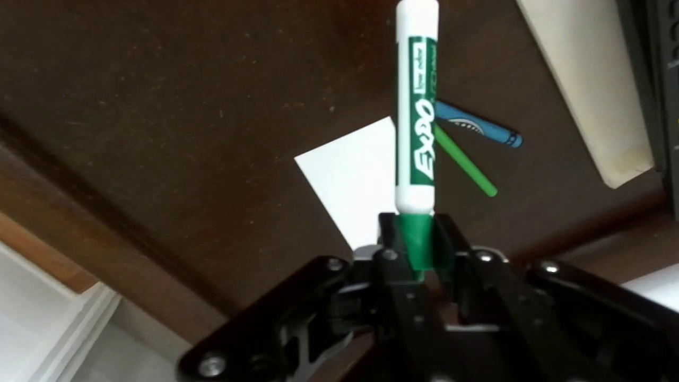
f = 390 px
Tell me by how much the point at <60, 332> is farther from the camera than the blue crayon seen at <482, 127>. No need to be exact.
~1058 mm
Where along the depth axis is the slim green stick seen at <467, 161>, counting from the camera? No need to be exact.
~259 mm
Answer this for the image: the point at <504, 293> closer to the camera than the point at <137, 172>?
yes
